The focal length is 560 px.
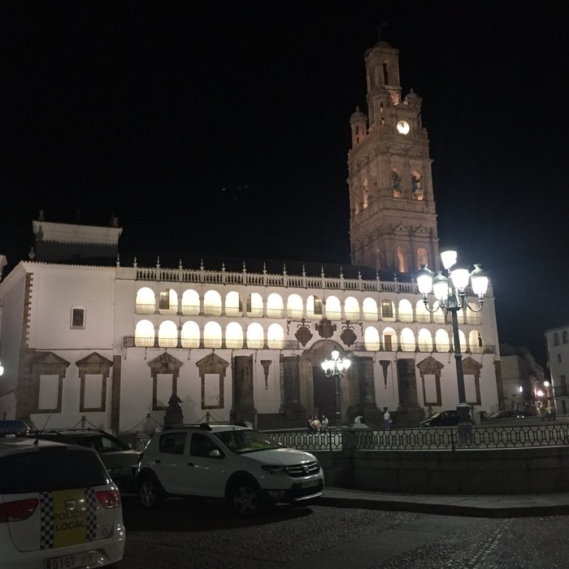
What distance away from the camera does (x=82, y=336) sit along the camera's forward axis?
3903 centimetres

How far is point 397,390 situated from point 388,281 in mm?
9653

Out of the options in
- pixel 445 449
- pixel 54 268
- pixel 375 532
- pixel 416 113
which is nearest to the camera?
pixel 375 532

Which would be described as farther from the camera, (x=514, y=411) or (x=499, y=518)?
(x=514, y=411)

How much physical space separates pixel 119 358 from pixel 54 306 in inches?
228

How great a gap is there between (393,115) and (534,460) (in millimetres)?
53503

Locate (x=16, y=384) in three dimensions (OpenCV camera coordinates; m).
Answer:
(-17.72, 6.64, 37.19)

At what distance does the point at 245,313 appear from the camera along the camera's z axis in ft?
145

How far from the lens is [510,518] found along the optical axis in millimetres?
10281

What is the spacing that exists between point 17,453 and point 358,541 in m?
5.41

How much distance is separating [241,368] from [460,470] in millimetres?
30751

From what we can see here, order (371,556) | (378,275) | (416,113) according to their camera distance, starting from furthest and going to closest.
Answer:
(416,113), (378,275), (371,556)

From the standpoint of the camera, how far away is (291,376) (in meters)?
43.5

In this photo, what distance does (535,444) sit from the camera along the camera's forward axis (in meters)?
14.5

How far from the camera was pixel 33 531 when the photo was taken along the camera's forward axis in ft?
18.3

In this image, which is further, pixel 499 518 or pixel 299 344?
pixel 299 344

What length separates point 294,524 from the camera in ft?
34.0

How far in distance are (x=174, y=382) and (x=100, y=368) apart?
5201 millimetres

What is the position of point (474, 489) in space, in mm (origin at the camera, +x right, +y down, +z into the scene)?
(4140, 4476, 12258)

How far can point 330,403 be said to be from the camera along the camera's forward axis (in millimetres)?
45250

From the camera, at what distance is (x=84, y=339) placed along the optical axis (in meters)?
39.0

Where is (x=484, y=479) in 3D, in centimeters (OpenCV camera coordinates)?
(436, 425, 1222)
